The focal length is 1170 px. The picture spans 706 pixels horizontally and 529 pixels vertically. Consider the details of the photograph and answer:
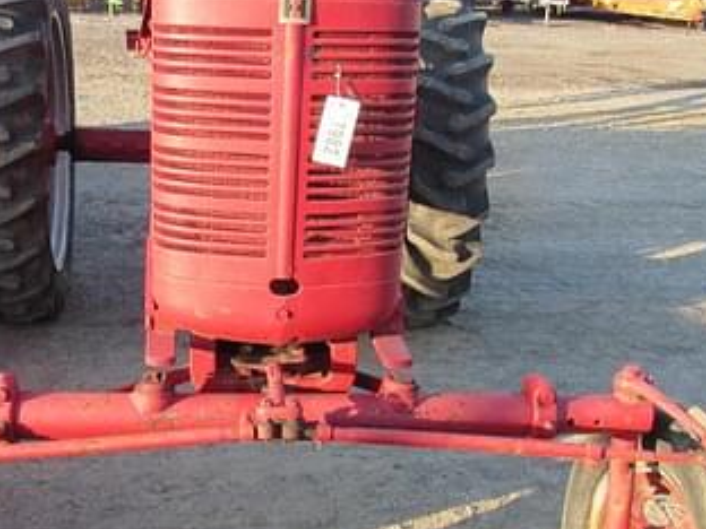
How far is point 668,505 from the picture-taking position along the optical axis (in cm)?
385

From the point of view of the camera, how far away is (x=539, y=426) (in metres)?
2.68

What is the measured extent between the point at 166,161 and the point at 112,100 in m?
9.42

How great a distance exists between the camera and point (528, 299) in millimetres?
5989

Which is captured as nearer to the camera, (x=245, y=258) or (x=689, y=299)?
(x=245, y=258)

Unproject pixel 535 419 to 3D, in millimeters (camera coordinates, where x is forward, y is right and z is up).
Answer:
(2677, 412, -353)

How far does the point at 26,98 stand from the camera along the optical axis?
4.24 metres

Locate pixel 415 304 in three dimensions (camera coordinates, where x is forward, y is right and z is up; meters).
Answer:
(4.94, 0.26, -0.17)

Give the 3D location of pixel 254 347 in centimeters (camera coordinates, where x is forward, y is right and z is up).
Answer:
(313, -26, -22)

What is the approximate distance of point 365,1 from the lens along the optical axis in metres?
2.79

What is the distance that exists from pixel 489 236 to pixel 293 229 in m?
4.48

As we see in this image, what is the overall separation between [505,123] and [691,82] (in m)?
5.02

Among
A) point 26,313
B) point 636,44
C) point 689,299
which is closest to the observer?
point 26,313

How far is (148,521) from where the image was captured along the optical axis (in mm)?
3617

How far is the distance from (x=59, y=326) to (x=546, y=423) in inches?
120

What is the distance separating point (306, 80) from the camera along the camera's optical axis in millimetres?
2767

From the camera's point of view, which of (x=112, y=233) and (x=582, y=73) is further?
(x=582, y=73)

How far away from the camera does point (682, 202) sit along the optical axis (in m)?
8.46

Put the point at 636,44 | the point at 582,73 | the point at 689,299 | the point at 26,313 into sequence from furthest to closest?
the point at 636,44 > the point at 582,73 > the point at 689,299 > the point at 26,313

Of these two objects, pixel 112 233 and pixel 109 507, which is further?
pixel 112 233

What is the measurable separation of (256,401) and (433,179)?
6.84 ft

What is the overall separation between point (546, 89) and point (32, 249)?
1092 centimetres

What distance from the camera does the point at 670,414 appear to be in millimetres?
2673
